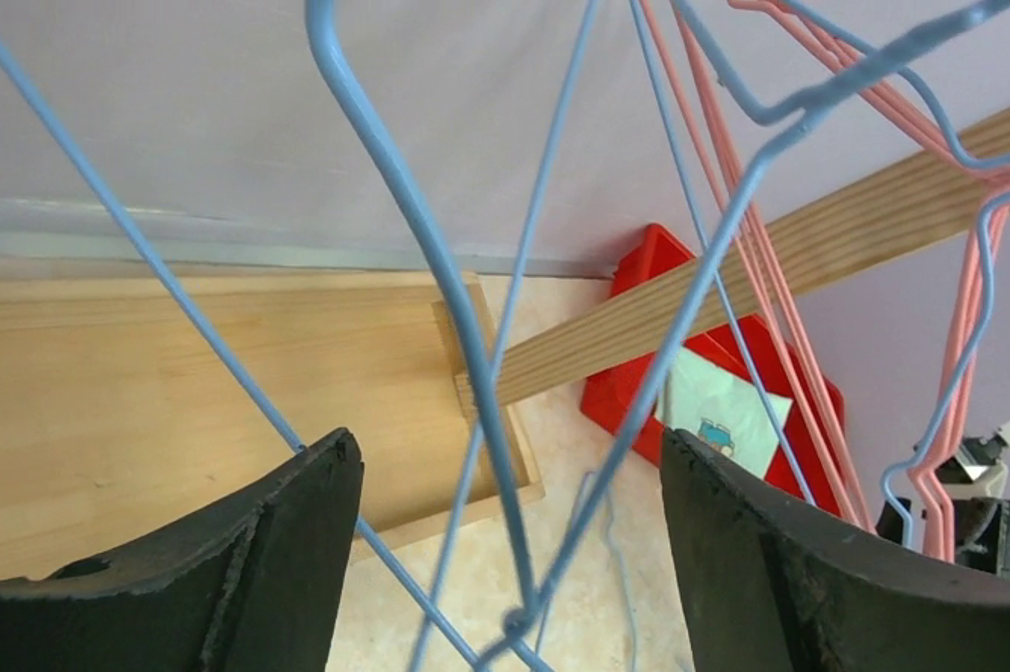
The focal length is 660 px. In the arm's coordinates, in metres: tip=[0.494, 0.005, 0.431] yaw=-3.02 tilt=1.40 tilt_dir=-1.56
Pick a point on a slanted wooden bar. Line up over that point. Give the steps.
Slanted wooden bar: pixel (841, 225)
Spot straight below the gripper: (191, 624)
Error right in the picture ~ 0.234 m
Error up in the picture ~ 0.187 m
Picture right, in the arm's axes = (cos(yaw), sin(yaw)) = (cos(-3.02), sin(-3.02)) = (-0.993, -0.121)
Picture up, in the arm's axes = (-sin(yaw), cos(yaw)) = (0.121, -0.993)
Move = error right * picture right + error up * picture up = 0.234 * (-0.993, -0.121) + 0.187 * (0.121, -0.993) = (-0.210, -0.214) m
Target = tip + move = (0.494, 0.005) + (-0.210, -0.214) = (0.284, -0.209) m
Distance to move = sqrt((-0.210)**2 + (-0.214)**2) = 0.300 m
Lined up already (within 0.02 m)? 0.300 >= 0.02, so no
